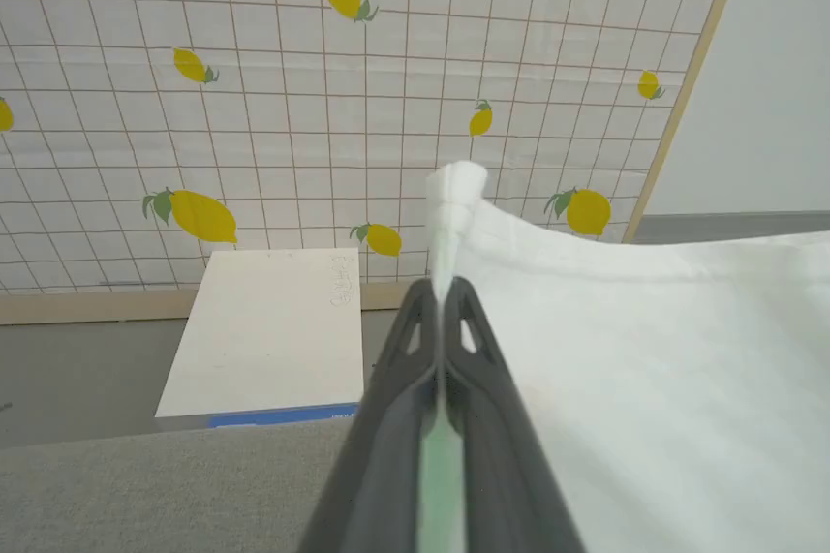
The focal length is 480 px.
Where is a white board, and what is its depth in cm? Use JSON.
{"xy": [268, 353], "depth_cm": 57.5}
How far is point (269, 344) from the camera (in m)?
0.587
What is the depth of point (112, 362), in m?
0.701
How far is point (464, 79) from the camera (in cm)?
60.9
